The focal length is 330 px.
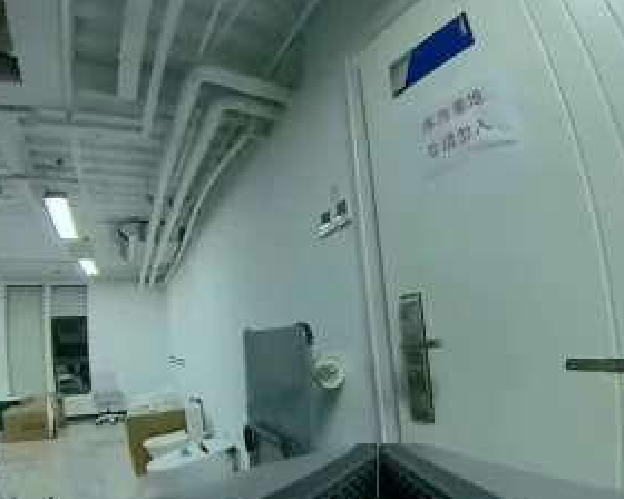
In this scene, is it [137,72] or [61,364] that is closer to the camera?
[137,72]

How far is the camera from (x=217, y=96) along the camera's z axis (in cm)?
167.0

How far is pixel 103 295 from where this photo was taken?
159.60 inches

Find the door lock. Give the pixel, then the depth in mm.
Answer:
(413, 357), 799 mm

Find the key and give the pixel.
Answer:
(607,366)

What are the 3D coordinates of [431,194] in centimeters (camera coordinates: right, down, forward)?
(29.2, -14.0, 79.7)

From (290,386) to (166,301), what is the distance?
377.7 centimetres

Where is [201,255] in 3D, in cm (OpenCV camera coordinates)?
(-102.5, 4.4, 312.8)

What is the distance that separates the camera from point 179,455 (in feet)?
7.412

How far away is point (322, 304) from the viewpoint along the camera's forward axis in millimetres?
1277

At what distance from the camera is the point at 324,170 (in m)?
1.320

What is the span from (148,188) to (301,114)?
83.96 inches

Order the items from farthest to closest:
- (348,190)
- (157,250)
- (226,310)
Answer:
(157,250) > (226,310) > (348,190)

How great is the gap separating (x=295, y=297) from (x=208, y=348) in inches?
68.72

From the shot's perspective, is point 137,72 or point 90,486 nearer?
point 137,72

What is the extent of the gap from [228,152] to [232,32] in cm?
71.5

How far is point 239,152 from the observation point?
231.8 centimetres

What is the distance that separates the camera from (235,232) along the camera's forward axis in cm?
227.1

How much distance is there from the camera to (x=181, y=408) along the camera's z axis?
3.170m
